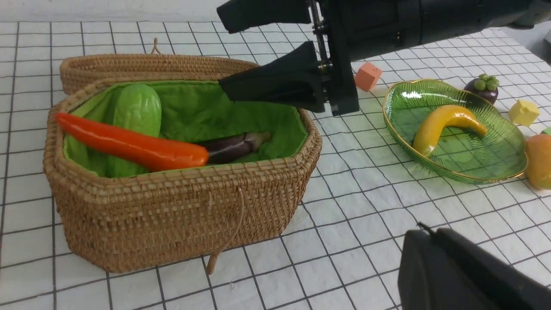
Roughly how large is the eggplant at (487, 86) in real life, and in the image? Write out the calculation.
True span: about 5.2 cm
Endpoints: (473, 79), (498, 92)
Span in the image = sqrt((498 - 473)^2 + (92 - 79)^2) = 28 px
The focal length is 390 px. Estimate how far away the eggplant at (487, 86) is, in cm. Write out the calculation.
Depth = focal length * true span / span in the image = 390 * 5.2 / 28 = 72.4 cm
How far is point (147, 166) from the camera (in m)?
0.38
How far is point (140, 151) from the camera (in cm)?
37.2
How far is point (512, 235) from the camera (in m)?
0.56
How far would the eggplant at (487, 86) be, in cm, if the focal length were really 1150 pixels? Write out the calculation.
Depth = focal length * true span / span in the image = 1150 * 5.2 / 28 = 213.6 cm
